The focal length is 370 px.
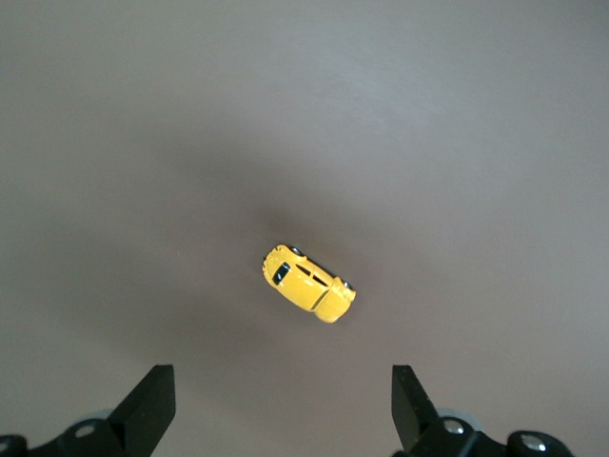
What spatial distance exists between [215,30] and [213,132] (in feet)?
0.31

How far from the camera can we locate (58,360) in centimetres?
46.4

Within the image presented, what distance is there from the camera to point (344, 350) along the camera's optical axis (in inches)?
17.27

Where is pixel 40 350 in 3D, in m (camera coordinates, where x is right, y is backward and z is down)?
(-0.337, -0.461, 0.149)

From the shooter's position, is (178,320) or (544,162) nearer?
(544,162)

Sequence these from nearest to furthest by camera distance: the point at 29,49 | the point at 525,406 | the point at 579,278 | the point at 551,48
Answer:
the point at 551,48 → the point at 29,49 → the point at 579,278 → the point at 525,406

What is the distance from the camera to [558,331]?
0.42m

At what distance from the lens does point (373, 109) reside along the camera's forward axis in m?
0.37

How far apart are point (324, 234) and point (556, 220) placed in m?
0.24

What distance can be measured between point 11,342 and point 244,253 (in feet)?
1.07

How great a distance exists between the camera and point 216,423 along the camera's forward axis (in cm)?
47.6

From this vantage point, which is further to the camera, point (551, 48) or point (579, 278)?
point (579, 278)

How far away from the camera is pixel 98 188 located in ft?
1.32

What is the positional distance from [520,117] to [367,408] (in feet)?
1.22

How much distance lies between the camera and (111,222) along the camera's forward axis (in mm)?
411

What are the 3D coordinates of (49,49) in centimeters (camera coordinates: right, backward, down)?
(-25.8, -36.6, -18.3)

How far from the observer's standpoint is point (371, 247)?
1.324 feet

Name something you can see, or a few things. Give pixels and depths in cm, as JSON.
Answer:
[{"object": "car", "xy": [308, 284], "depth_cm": 38.0}]
